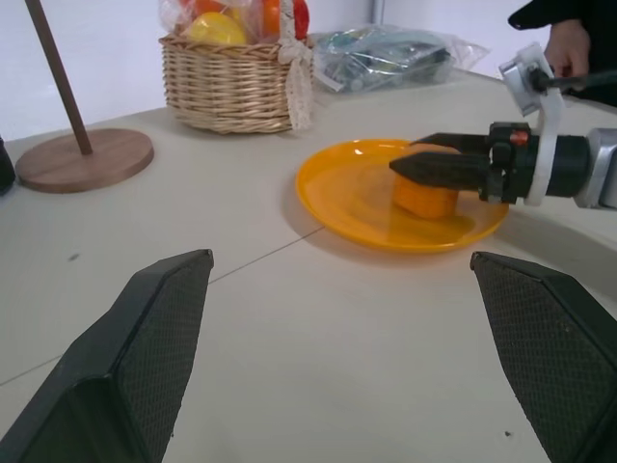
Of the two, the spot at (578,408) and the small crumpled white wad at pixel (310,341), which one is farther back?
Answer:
I can't answer that: there isn't a small crumpled white wad in the photo.
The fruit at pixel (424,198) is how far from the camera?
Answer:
31.4 cm from the camera.
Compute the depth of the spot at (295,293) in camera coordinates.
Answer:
The spot at (295,293) sits about 26.6 cm away.
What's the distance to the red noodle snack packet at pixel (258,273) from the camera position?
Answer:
I can't answer that: there isn't a red noodle snack packet in the photo.
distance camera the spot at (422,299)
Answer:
Around 26.3 cm.
